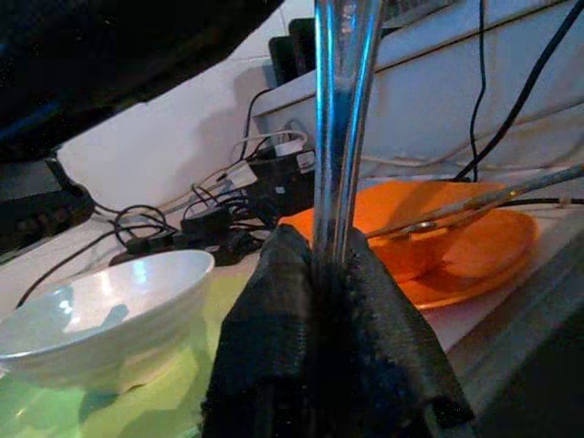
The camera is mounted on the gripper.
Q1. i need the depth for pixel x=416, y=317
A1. about 6.3cm

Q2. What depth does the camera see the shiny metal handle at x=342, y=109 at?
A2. about 6.9cm

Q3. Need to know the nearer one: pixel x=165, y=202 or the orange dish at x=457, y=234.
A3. the orange dish at x=457, y=234

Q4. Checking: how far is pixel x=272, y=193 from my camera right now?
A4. about 64.2cm

